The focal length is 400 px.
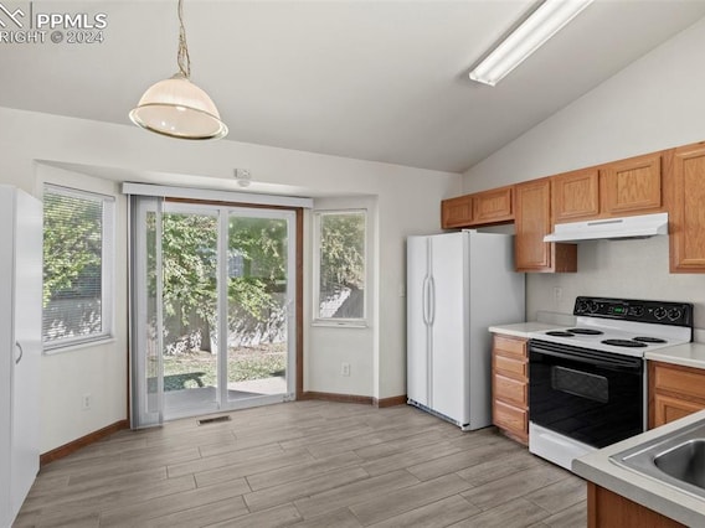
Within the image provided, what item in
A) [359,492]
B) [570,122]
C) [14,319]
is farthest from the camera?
[570,122]

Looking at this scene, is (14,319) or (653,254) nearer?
(14,319)

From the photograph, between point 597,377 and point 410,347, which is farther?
point 410,347

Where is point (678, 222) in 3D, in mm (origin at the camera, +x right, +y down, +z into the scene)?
(2121, -270, 2593)

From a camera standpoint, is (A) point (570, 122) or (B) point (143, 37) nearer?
(B) point (143, 37)

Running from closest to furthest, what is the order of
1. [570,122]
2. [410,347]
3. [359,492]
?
[359,492] → [570,122] → [410,347]

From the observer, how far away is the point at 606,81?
10.8 ft

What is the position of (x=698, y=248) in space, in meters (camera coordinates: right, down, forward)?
(2.17, -0.10, 2.50)

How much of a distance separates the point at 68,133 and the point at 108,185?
2.22 ft

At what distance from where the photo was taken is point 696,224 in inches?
98.6

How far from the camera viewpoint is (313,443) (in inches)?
131

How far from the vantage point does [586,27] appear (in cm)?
272

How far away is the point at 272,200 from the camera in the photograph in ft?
13.7

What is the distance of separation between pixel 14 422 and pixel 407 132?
140 inches

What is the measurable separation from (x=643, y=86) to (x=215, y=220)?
3.92m

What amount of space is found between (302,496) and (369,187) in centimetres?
289

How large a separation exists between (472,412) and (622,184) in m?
2.23

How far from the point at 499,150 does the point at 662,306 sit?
2117 mm

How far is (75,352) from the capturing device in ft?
10.6

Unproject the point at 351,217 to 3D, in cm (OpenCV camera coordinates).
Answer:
(-1, -53, 453)

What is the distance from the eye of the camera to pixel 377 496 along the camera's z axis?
255 centimetres

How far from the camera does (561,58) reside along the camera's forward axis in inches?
117

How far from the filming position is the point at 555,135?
3659 mm
